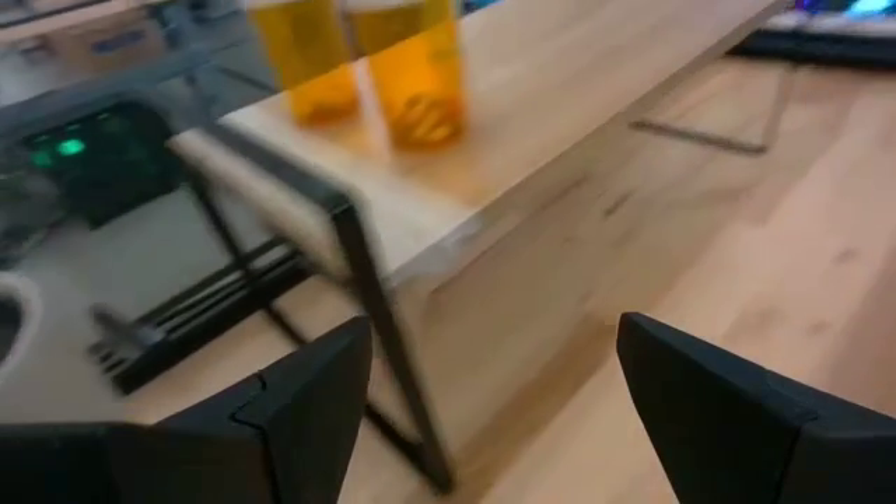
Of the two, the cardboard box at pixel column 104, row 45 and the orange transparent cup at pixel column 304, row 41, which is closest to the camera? The orange transparent cup.
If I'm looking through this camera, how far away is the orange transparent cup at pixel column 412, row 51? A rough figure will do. Approx. 18 cm.
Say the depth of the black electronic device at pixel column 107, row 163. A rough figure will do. Approx. 216 cm.
